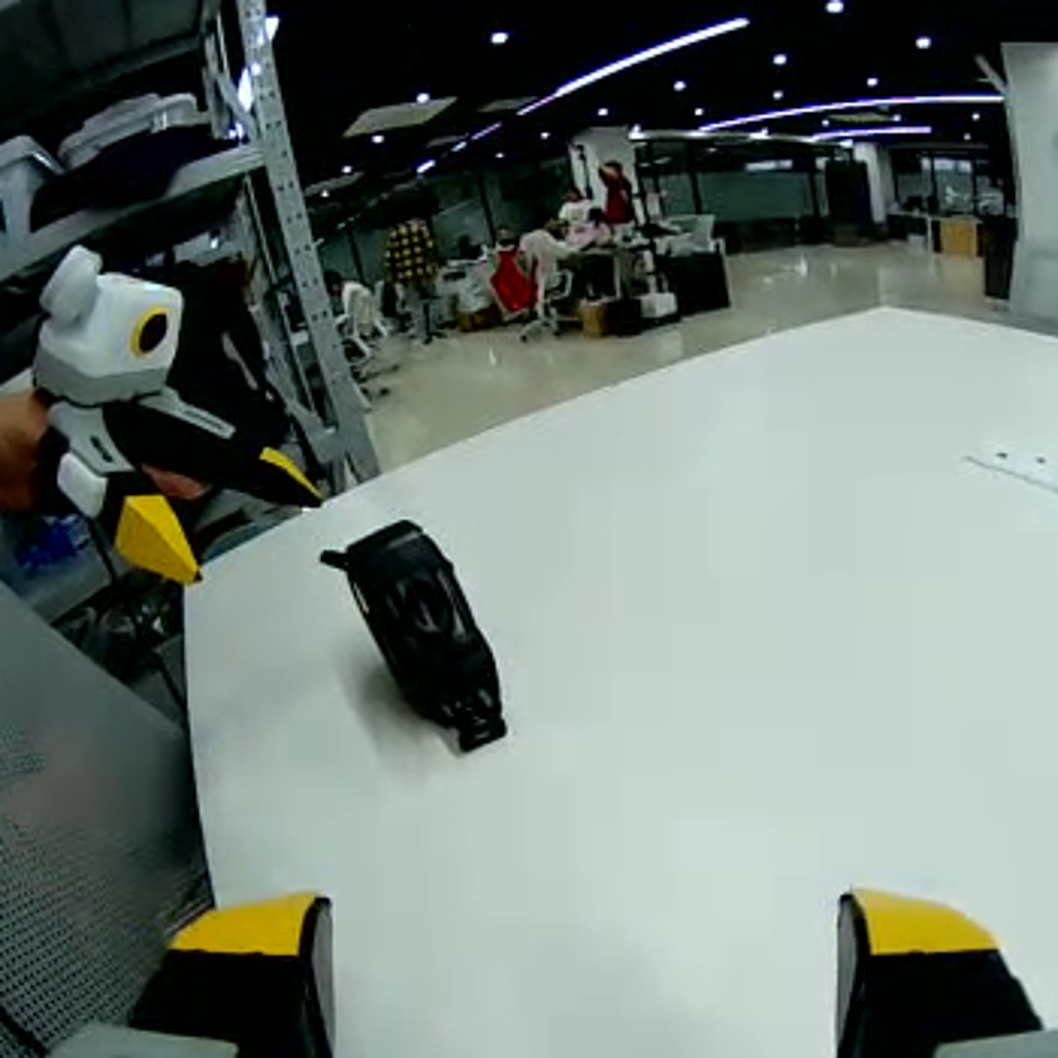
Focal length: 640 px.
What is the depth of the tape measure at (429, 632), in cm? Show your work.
Actual size ≈ 11.4 cm
Edge pixels: (370, 534), (494, 738)
Apparent size = √((494 − 370)² + (738 − 534)²) = 239 px
Distance = focal length × actual size ÷ apparent size = 640 × 11.4 ÷ 239 = 30.5 cm
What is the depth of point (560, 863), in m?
0.23
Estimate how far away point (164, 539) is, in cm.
23.3
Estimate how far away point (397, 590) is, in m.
0.28
